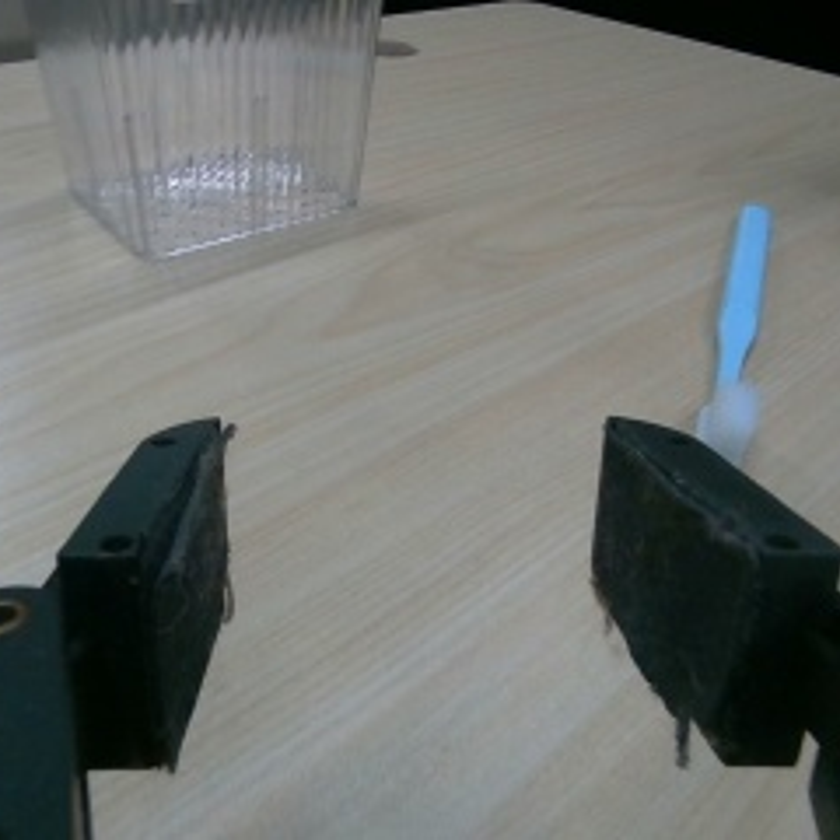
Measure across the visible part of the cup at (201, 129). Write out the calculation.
Real span ≈ 11.7 cm
Opposite edges: (57, 129), (365, 129)
Span in the image = 365 - 57 = 308 px
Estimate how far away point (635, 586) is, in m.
0.091
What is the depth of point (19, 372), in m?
0.217
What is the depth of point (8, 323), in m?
0.237
